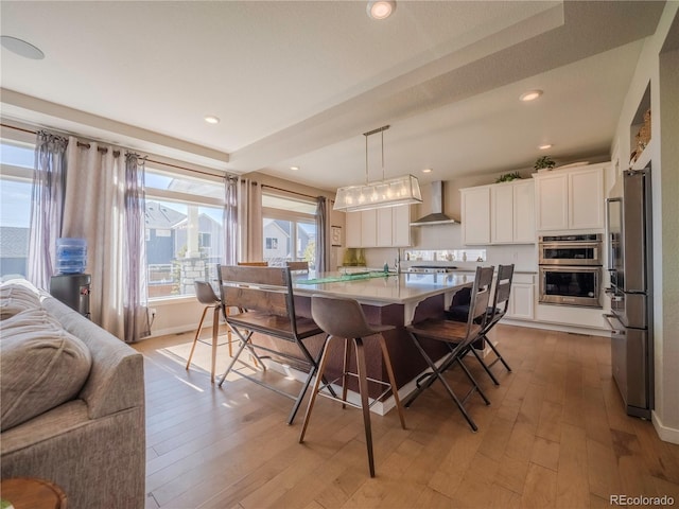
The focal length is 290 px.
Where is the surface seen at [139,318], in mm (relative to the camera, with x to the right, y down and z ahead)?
(-2488, 798, 3650)

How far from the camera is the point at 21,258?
9.96 feet

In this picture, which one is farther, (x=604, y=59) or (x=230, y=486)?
(x=604, y=59)

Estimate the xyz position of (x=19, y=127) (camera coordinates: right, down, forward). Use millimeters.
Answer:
(-3217, -1275, 2951)

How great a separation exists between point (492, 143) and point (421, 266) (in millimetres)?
2687

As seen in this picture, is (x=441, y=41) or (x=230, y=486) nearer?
(x=230, y=486)

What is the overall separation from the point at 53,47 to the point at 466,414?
3747mm

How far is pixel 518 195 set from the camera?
15.1 feet

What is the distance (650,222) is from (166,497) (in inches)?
121

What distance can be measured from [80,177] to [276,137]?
7.27 ft

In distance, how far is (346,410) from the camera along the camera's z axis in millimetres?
2053

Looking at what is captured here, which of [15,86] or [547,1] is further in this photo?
[15,86]

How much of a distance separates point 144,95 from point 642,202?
398 centimetres

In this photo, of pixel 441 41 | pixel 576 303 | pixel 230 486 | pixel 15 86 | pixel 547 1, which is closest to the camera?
pixel 230 486

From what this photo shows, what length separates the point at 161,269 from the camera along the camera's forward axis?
13.5 ft

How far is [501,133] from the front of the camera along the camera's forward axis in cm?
345

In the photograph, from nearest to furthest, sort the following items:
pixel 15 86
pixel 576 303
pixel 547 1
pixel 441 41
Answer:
pixel 547 1
pixel 441 41
pixel 15 86
pixel 576 303

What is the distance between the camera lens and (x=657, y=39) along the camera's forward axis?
5.51 ft

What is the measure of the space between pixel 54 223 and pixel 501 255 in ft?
20.1

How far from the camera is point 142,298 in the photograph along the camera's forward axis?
372cm

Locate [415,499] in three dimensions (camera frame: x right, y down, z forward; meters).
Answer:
(0.34, 1.09, 1.30)

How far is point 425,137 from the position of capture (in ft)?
11.7

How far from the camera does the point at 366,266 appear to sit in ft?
22.7
